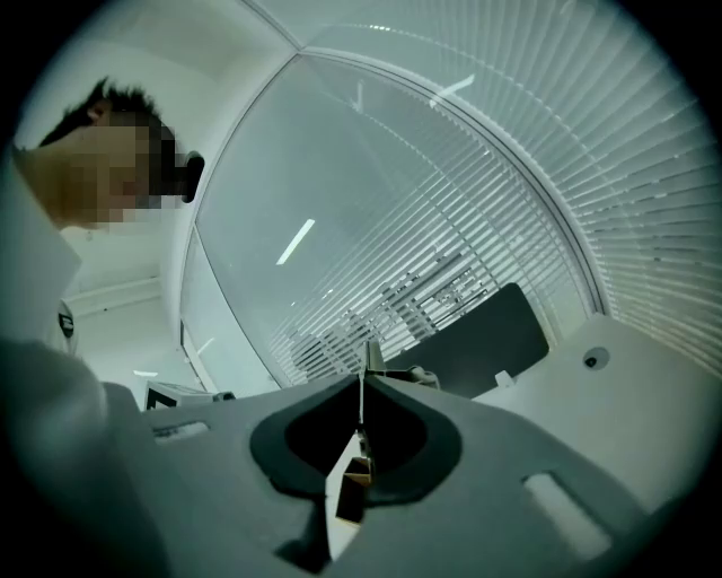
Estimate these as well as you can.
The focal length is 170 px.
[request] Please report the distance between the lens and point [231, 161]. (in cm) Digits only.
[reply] 59.0
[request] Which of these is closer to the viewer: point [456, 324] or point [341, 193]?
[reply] point [456, 324]
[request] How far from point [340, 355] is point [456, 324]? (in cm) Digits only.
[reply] 37.9
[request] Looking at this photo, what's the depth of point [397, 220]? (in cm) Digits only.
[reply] 41.5
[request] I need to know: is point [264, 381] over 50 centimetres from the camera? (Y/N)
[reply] Y
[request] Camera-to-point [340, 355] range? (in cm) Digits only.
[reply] 55.4
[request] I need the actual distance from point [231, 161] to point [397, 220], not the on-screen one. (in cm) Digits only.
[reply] 87.8
